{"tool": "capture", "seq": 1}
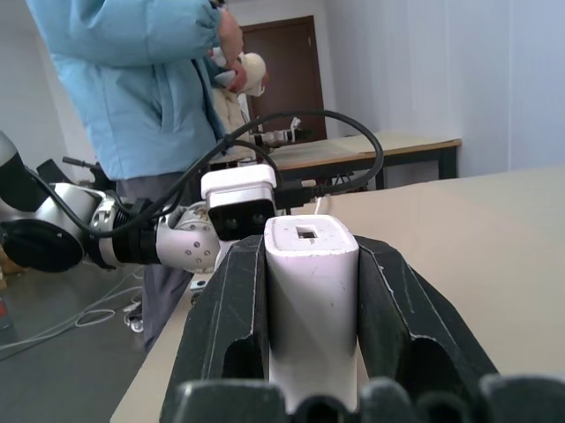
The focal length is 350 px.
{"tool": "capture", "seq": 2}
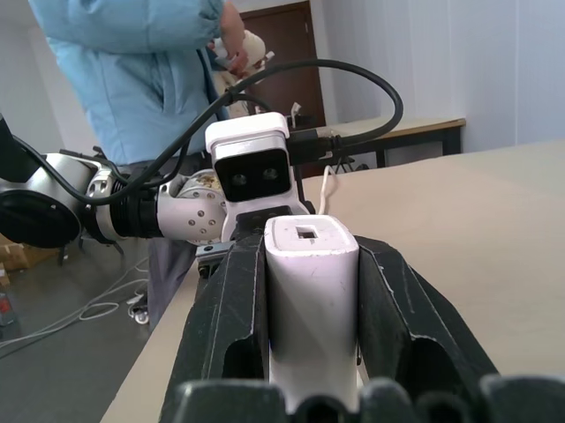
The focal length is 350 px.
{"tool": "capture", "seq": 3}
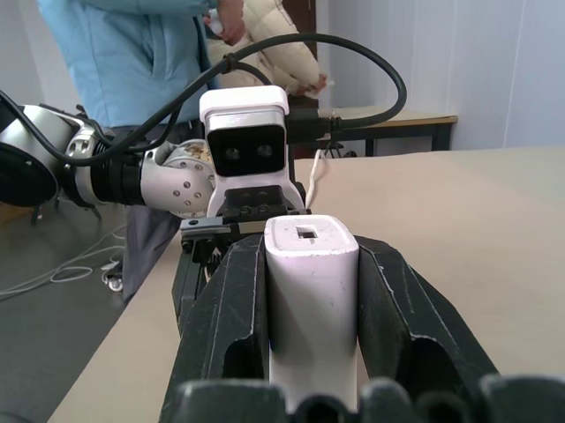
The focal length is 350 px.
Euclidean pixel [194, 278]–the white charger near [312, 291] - 9.9 centimetres
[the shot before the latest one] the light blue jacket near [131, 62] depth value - 75.6 centimetres
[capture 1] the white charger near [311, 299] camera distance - 7.8 centimetres
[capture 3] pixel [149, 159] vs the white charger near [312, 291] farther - pixel [149, 159]
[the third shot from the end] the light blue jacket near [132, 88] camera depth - 76.2 centimetres
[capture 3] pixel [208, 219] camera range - 18.0 centimetres
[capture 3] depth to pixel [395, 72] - 22.2 centimetres
